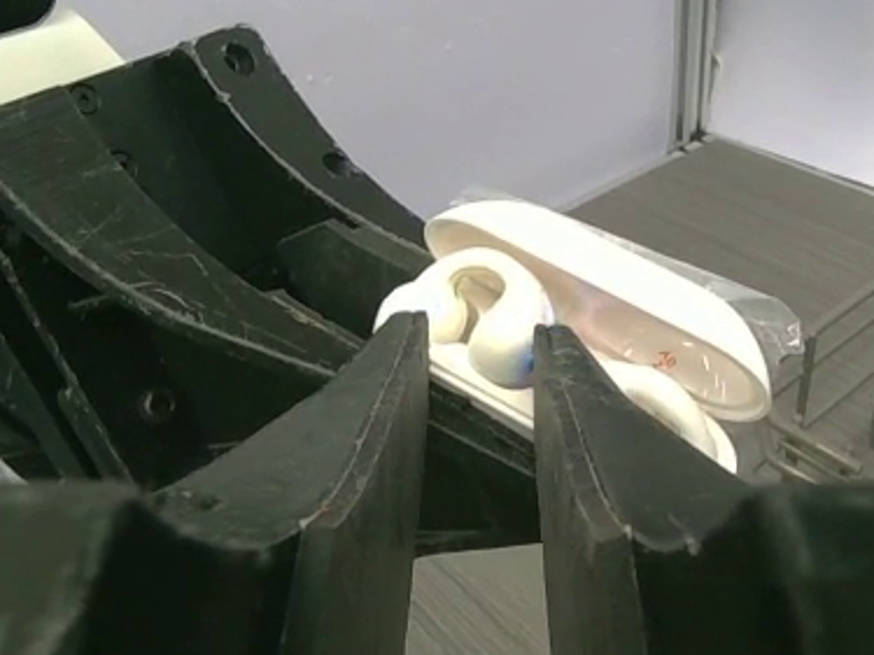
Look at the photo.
**How far laterally do the gripper fingers have to travel to be aligned with the open white case located at 609,280?
1) right by 22 mm 2) left by 22 mm**
1

**Could you estimate how far the earbud located at 483,320 is from the fingertips of the gripper in mm?**
6 mm

